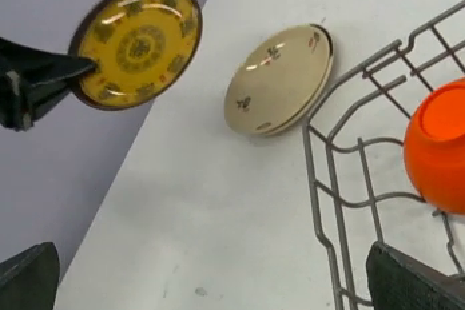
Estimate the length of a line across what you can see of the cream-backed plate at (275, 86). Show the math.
Physical size ~ 15.1 cm
Edge pixels: (233, 127), (326, 33)
Size in the image = sqrt((326 - 233)**2 + (127 - 33)**2) = 132 px
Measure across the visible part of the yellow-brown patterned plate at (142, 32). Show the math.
Physical size ~ 10.7 cm
Edge pixels: (96, 6), (172, 81)
Size in the image = sqrt((172 - 96)**2 + (81 - 6)**2) = 107 px
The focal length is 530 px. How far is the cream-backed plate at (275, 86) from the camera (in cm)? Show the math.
Depth = focal length * physical size / size in the image = 530 * 15.1 / 132 = 60.6 cm
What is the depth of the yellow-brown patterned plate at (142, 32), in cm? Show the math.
Depth = focal length * physical size / size in the image = 530 * 10.7 / 107 = 53.0 cm
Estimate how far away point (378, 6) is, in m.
0.575
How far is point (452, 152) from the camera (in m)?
0.362
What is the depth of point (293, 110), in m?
0.583
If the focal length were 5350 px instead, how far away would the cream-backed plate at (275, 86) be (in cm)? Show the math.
Depth = focal length * physical size / size in the image = 5350 * 15.1 / 132 = 612.0 cm
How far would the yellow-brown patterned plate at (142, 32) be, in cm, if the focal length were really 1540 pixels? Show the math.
Depth = focal length * physical size / size in the image = 1540 * 10.7 / 107 = 154.0 cm
